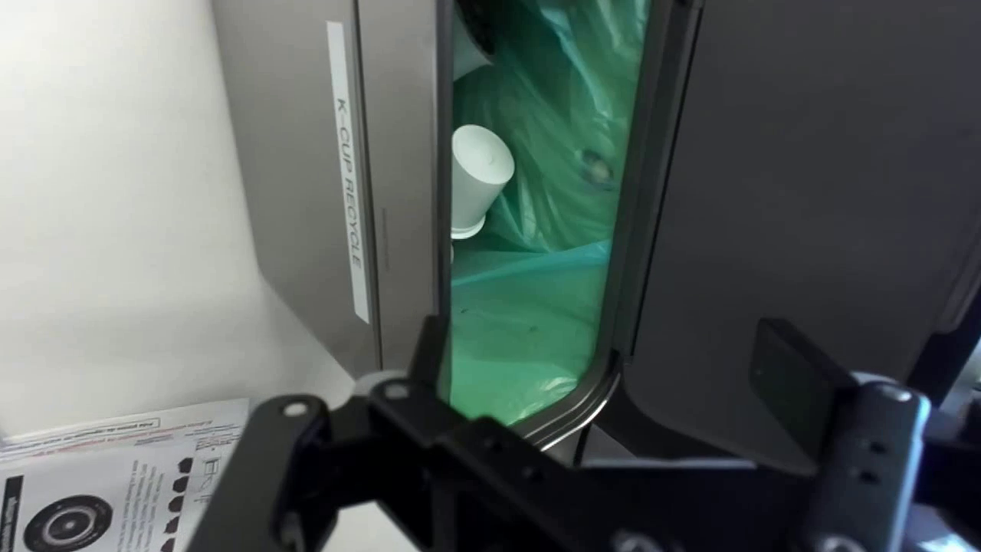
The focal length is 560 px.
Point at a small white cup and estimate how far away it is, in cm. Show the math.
Location: (483, 172)
Endpoints: (482, 225), (483, 127)
Apparent size = sqrt((483 - 482)^2 + (225 - 127)^2) = 98 px
True size ≈ 5.4 cm
Distance from the camera = focal length * true size / apparent size = 560 * 5.4 / 98 = 30.9 cm
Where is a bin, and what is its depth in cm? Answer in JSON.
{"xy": [306, 154], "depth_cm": 24.5}
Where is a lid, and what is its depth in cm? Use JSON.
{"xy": [789, 169], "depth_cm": 21.4}
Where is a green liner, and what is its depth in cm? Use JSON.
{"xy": [529, 330], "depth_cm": 31.2}
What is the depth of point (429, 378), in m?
0.125
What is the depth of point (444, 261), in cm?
19.1
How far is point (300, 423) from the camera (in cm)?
10.2
